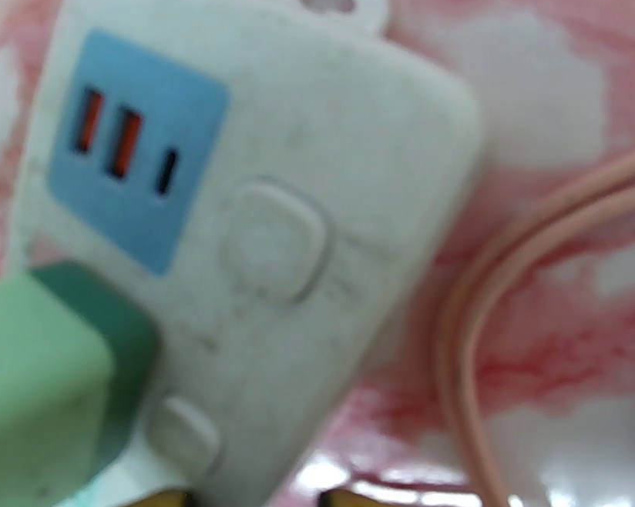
As seen in the photo, which lies farther from the camera: the spot at (429, 112) or the spot at (173, 395)?
(A) the spot at (173, 395) (B) the spot at (429, 112)
Answer: (A) the spot at (173, 395)
Of the spot at (19, 188) and the spot at (5, 303), which sits deeper in the scene?
(A) the spot at (5, 303) (B) the spot at (19, 188)
Answer: (B) the spot at (19, 188)
Please verify whether the lens is less than 2.2 inches from the spot at (593, 431).
(A) No (B) Yes
Answer: (A) No
please estimate depth for the spot at (164, 450)
(A) 3.4 inches (B) 6.3 inches (C) 11.6 inches
Answer: (A) 3.4 inches
Need depth of the spot at (404, 377) from the camera.
(A) 7.4 inches (B) 3.9 inches (C) 13.9 inches (D) 26.1 inches
Answer: (B) 3.9 inches
The spot at (593, 431) is how far from the spot at (173, 395)?
(A) 3.1 inches (B) 7.1 inches (C) 4.7 inches (D) 10.6 inches
Answer: (A) 3.1 inches
